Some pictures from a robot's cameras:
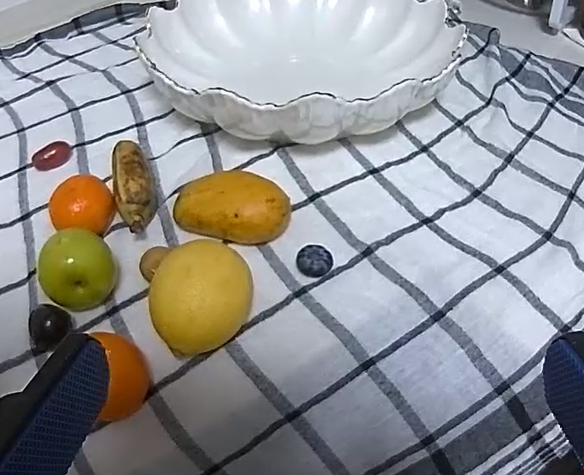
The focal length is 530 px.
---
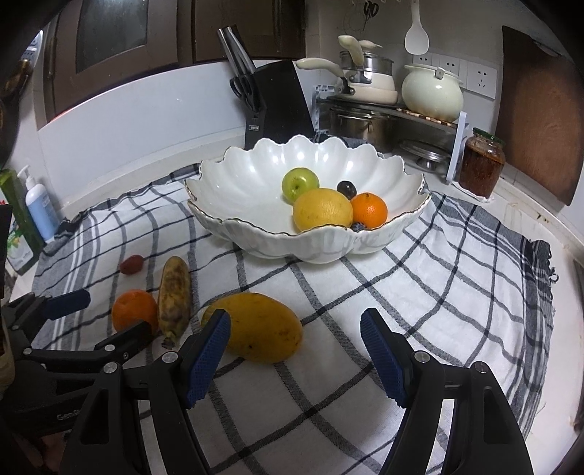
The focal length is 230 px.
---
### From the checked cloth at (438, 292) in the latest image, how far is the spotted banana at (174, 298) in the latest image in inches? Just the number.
9.6

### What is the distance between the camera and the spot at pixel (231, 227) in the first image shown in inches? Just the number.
12.8

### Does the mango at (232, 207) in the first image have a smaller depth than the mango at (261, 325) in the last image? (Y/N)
N

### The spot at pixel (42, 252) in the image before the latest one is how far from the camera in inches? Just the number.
11.4

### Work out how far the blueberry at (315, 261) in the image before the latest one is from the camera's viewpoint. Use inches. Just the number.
12.5

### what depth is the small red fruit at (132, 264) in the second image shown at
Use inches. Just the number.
8.2

